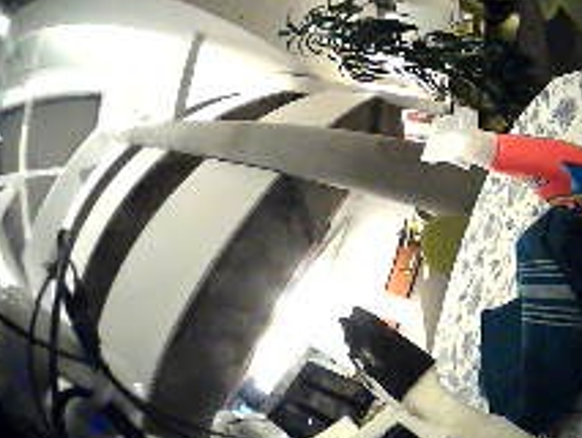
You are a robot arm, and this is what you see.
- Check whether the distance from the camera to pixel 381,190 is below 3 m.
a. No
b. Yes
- b. Yes
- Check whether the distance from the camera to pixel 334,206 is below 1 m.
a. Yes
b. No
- b. No
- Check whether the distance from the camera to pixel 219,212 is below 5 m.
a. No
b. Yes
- b. Yes
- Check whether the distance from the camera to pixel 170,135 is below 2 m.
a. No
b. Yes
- a. No
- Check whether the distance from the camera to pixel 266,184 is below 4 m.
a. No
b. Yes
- b. Yes
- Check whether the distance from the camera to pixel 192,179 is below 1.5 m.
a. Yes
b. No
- b. No
